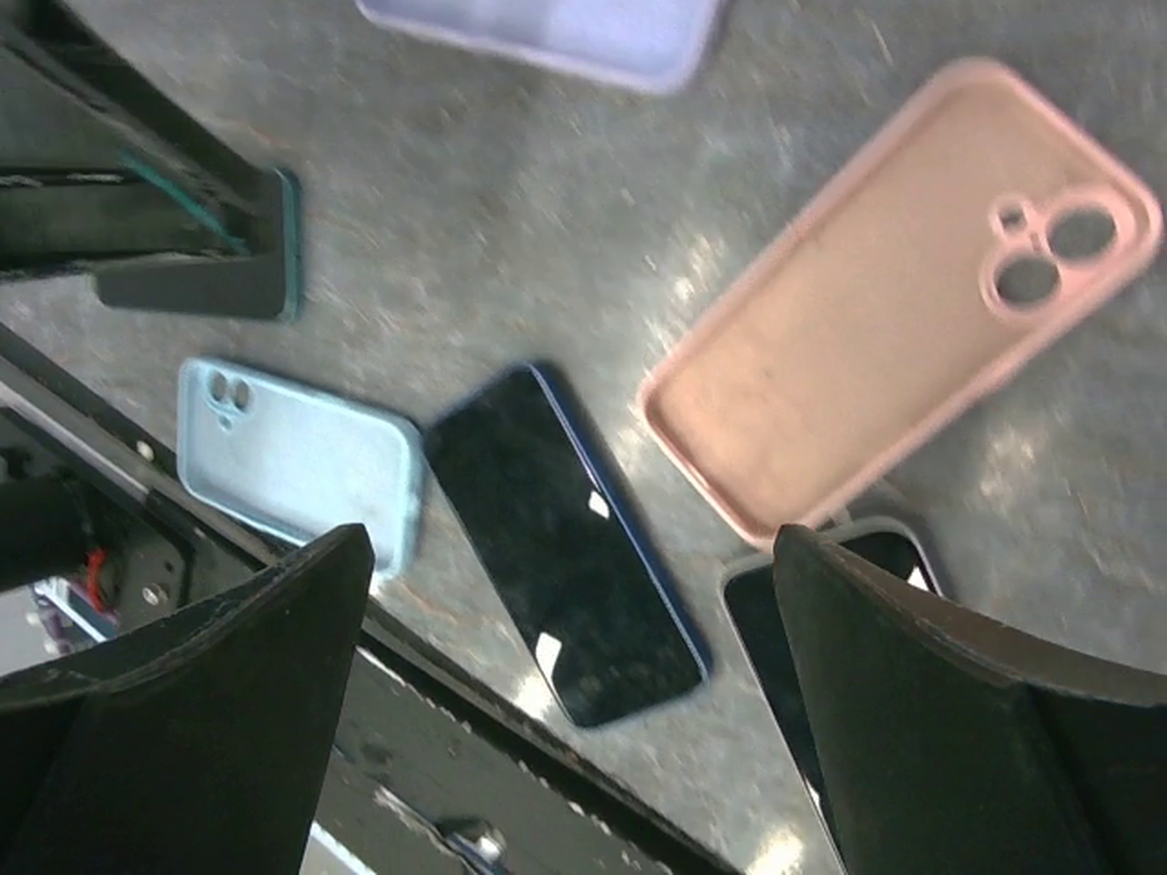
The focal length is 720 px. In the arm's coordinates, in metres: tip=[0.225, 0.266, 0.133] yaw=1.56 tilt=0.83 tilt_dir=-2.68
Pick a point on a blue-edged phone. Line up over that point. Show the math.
Blue-edged phone: at (568, 536)
Where the gripper would land: (724, 451)
Error right in the picture ≈ -0.061 m
Error up in the picture ≈ -0.038 m
Picture right, in the arm's axes = (cos(yaw), sin(yaw)) = (cos(1.56), sin(1.56)) = (0.011, 1.000)
Picture up, in the arm's axes = (-sin(yaw), cos(yaw)) = (-1.000, 0.011)
Move = error right × picture right + error up × picture up = -0.061 × (0.011, 1.000) + (-0.038) × (-1.000, 0.011) = (0.037, -0.061) m
Target = tip + move = (0.225, 0.266) + (0.037, -0.061) = (0.262, 0.205) m
Length of the move = √(0.037² + (-0.061)²) = 0.071 m
Lined up before the move (within 0.02 m)? 0.071 ≥ 0.02, so no
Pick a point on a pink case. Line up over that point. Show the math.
Pink case: at (894, 294)
Where the gripper would land: (724, 451)
Error right in the picture ≈ 0.053 m
Error up in the picture ≈ 0.054 m
Picture right, in the arm's axes = (cos(yaw), sin(yaw)) = (cos(1.56), sin(1.56)) = (0.011, 1.000)
Picture up, in the arm's axes = (-sin(yaw), cos(yaw)) = (-1.000, 0.011)
Move = error right × picture right + error up × picture up = 0.053 × (0.011, 1.000) + 0.054 × (-1.000, 0.011) = (-0.053, 0.054) m
Target = tip + move = (0.225, 0.266) + (-0.053, 0.054) = (0.172, 0.320) m
Length of the move = √((-0.053)² + 0.054²) = 0.076 m
Lined up before the move (within 0.02 m)? 0.076 ≥ 0.02, so no
